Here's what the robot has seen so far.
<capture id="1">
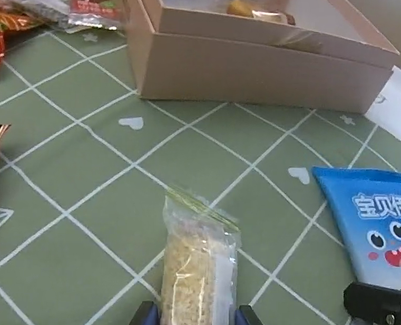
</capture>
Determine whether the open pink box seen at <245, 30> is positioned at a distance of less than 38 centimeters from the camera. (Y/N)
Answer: Y.
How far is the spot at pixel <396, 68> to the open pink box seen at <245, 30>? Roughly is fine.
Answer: Approx. 27 centimeters.
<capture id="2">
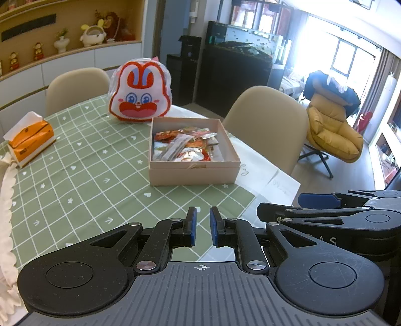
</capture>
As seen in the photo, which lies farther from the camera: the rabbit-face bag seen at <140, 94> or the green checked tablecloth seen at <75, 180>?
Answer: The rabbit-face bag.
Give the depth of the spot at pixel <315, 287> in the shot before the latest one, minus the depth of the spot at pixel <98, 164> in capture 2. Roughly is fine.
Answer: -23 centimeters.
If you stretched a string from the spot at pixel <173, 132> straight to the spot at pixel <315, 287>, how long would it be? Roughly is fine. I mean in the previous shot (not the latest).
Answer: Approx. 12 centimeters.
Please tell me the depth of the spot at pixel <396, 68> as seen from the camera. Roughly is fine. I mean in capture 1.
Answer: Approx. 41 centimeters.
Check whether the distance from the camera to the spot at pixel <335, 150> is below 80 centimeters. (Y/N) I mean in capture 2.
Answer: N.
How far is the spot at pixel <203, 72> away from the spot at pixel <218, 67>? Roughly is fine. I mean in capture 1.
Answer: Approx. 1 centimeter.
